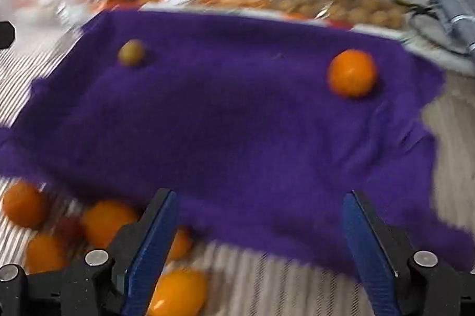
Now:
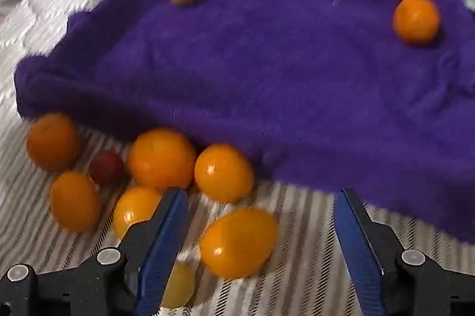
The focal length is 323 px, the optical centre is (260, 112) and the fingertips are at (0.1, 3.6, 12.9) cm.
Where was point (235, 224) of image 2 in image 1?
[175, 280]
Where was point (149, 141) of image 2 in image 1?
[101, 211]
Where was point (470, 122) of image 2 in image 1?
[396, 181]
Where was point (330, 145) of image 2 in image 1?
[259, 208]
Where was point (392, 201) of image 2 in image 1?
[315, 258]
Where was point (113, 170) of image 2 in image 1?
[73, 234]
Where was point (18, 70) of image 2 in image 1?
out of view
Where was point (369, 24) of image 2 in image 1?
[307, 78]
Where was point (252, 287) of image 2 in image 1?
out of view
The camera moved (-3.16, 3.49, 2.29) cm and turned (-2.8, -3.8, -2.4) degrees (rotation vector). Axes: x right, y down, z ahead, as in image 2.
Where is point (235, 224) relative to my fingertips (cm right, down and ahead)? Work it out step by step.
Match in image 1: (175, 280)
Lens distortion: too large to triangulate
Estimated depth ~ 14.5 cm
Right of the camera ~ -1.2 cm
Down from the camera ~ 5.3 cm
From the fingertips = (right, down, depth) - fingertips = (-1.2, 5.3, 14.5) - (0.1, 3.6, 12.9) = (-1.3, 1.7, 1.6) cm
If I closed now, would that point be between the fingertips? no
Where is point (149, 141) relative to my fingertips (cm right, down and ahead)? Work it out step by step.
Match in image 1: (101, 211)
Lens distortion: too large to triangulate
Estimated depth ~ 17.1 cm
Right of the camera ~ -6.2 cm
Down from the camera ~ 1.6 cm
From the fingertips = (right, down, depth) - fingertips = (-6.2, 1.6, 17.1) - (0.1, 3.6, 12.9) = (-6.3, -2.0, 4.2) cm
If I closed now, would that point be between the fingertips? no
